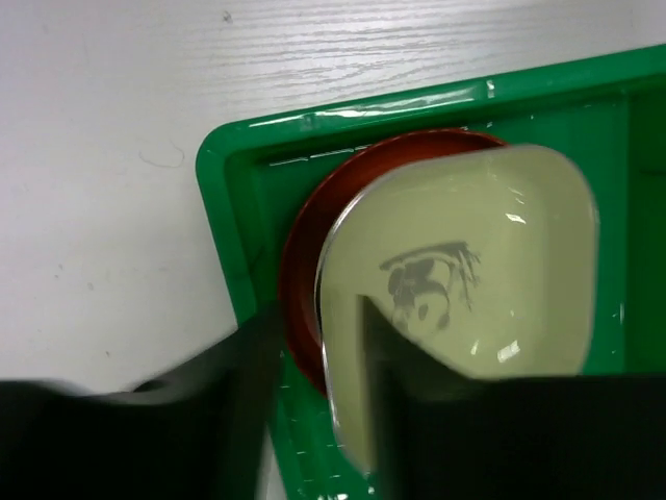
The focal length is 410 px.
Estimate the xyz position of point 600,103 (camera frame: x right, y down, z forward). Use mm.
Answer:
(152, -86, 233)

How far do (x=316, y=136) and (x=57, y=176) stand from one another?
0.493 ft

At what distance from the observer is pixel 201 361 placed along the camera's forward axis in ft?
0.290

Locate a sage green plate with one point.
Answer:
[458,303]

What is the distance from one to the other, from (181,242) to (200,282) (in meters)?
0.026

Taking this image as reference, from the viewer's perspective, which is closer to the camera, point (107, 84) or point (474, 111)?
point (474, 111)

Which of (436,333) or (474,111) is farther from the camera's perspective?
(436,333)

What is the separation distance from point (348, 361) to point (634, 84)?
0.624 feet

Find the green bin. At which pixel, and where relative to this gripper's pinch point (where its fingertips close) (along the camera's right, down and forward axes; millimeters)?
(234,177), offset (-40, -53, 35)

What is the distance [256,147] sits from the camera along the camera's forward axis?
16.9cm

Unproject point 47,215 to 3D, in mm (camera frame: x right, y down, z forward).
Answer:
(-159, -21, 225)

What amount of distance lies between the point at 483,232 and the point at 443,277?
0.030 meters

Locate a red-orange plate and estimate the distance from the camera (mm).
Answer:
[300,281], 210 mm

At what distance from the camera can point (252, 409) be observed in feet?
0.309

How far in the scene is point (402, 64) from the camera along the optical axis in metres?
0.220

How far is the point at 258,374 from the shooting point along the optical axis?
0.331 ft

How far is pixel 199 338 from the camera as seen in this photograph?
0.829 ft

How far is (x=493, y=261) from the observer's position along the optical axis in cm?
21.3

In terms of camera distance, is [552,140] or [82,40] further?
[552,140]

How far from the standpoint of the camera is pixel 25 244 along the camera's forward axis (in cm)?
22.8
